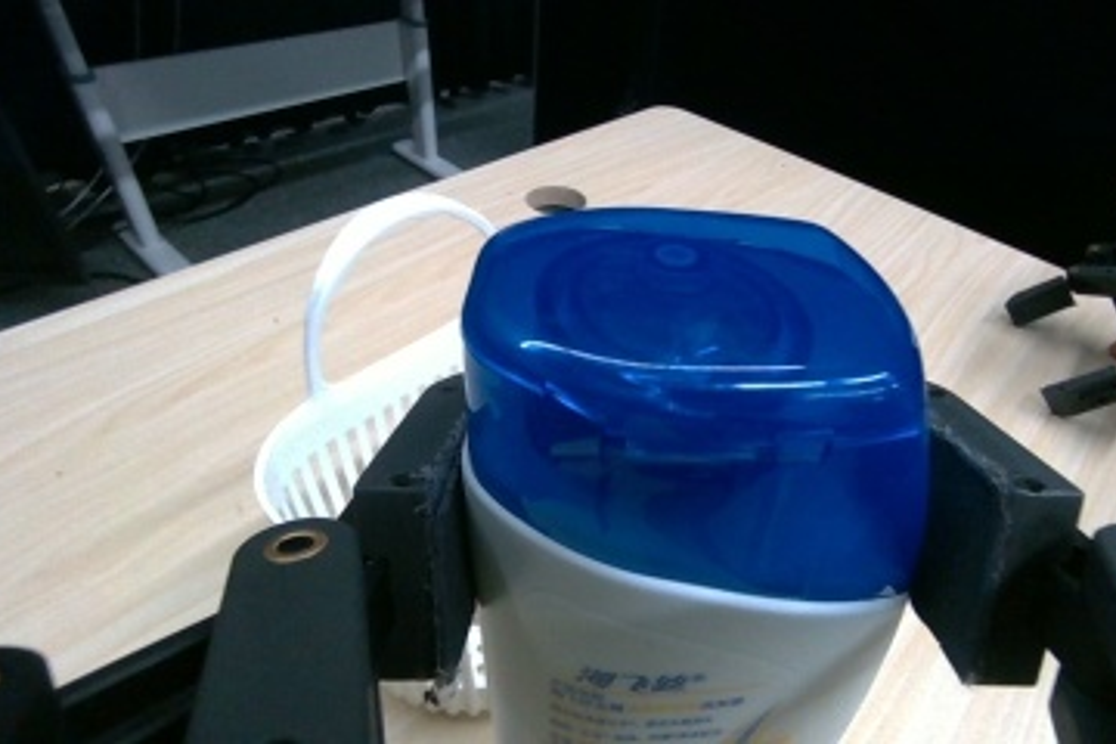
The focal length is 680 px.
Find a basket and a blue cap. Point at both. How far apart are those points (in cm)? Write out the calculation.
Basket: pixel (323, 441), depth ≈ 23.3 cm
Blue cap: pixel (699, 438), depth ≈ 6.6 cm
Offset in the image plane ≈ 11.3 cm
Depth offset = 23.3 - 6.6 = 16.7 cm
Straight-line distance = sqrt(offset in the image plane^2 + depth offset^2) = sqrt(11.3^2 + 16.7^2) = 20.2 cm
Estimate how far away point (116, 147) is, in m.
1.353
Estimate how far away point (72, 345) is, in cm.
37.5
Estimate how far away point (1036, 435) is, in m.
0.404
